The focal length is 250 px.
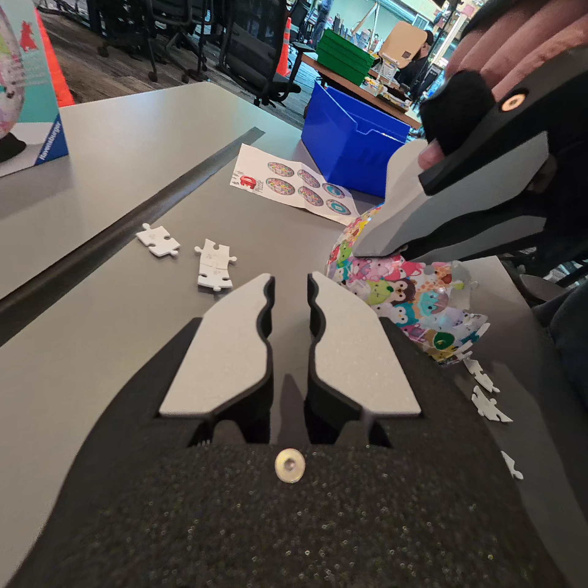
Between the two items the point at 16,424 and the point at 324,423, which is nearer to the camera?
the point at 16,424

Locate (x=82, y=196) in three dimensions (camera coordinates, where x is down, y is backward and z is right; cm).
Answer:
(-8.7, -22.0, -18.8)

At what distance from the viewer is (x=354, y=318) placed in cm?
9.4

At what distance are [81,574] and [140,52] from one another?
3592 millimetres

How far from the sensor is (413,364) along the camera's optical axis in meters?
0.075

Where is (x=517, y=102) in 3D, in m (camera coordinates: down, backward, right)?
(-0.066, -0.085, 0.077)

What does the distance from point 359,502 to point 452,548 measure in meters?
0.015

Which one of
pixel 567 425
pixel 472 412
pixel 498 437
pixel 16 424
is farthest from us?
pixel 567 425

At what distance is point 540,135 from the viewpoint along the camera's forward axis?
0.289 ft

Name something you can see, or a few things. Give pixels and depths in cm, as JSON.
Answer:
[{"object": "grey table", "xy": [95, 318], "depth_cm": 16.1}, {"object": "half-built puzzle ball", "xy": [407, 295], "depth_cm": 13.9}, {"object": "blue bin", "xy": [350, 143], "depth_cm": 39.7}, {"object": "leaflet", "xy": [292, 184], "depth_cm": 38.9}]

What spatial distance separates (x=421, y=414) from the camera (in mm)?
62

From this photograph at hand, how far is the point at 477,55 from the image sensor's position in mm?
119

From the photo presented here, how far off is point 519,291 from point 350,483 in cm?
61.5

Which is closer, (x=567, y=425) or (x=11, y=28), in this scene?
(x=11, y=28)

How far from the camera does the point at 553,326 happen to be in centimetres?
39.8

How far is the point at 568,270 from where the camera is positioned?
117.9 cm

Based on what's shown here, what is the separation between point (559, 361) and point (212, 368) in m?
0.513

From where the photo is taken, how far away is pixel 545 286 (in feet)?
1.623
